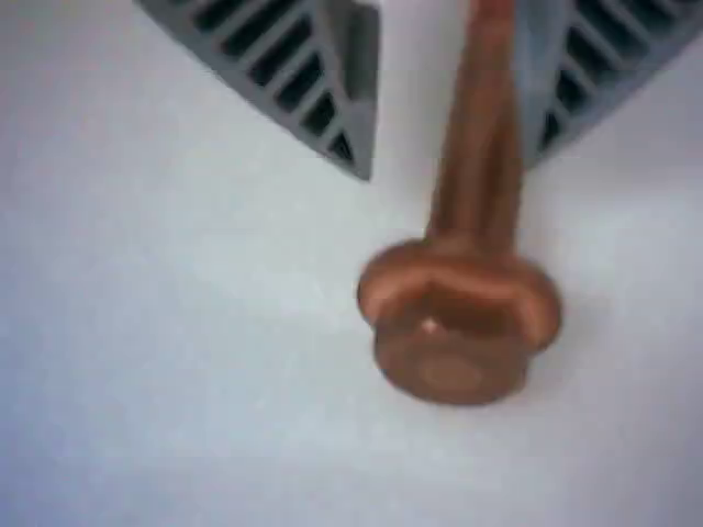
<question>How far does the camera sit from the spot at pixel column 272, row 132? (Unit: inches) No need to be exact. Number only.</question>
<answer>5</answer>
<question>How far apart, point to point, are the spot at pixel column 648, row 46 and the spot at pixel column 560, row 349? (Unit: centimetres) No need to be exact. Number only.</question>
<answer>12</answer>
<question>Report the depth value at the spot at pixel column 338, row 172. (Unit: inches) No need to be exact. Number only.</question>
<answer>5</answer>
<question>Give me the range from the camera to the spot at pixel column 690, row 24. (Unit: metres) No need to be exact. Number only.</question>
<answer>0.06</answer>
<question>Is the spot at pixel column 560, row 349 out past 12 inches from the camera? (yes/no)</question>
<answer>No.</answer>
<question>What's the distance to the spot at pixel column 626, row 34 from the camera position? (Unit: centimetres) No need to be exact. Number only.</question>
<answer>6</answer>
